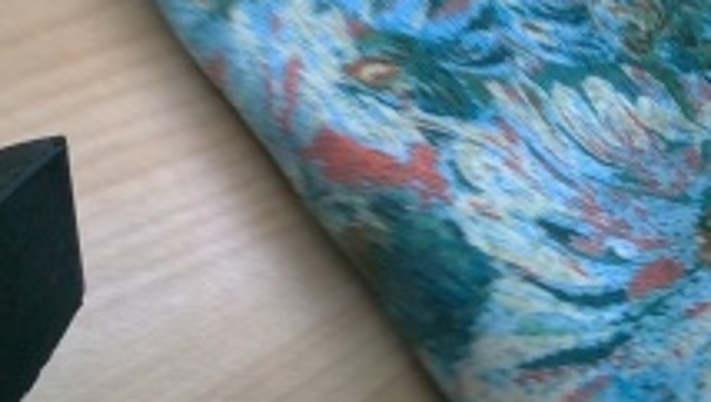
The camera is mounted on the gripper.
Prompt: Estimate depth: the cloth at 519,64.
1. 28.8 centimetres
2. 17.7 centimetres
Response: 2. 17.7 centimetres

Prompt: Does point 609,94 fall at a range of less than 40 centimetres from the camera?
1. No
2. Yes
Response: 2. Yes

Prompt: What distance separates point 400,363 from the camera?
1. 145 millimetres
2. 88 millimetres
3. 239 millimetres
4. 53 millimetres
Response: 1. 145 millimetres

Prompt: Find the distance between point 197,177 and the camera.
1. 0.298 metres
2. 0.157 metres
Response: 2. 0.157 metres

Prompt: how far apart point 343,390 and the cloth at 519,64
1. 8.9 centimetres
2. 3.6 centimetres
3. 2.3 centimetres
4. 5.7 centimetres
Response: 1. 8.9 centimetres

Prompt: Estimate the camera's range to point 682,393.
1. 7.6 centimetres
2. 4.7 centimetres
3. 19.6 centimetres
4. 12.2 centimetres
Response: 4. 12.2 centimetres

